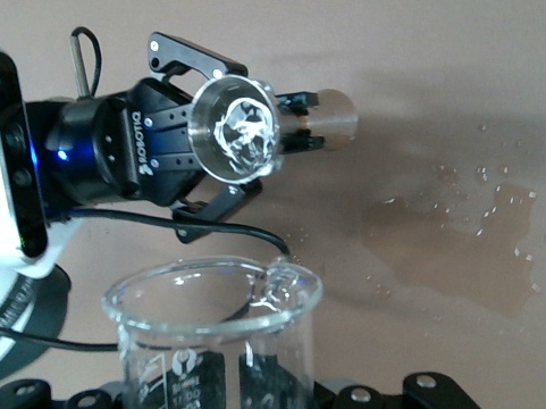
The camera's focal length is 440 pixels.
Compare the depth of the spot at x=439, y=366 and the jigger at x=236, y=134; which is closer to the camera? The jigger at x=236, y=134
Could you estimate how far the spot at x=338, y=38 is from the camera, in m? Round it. Approx. 0.40 m
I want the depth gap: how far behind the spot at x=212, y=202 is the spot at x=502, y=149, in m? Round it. Approx. 0.10 m
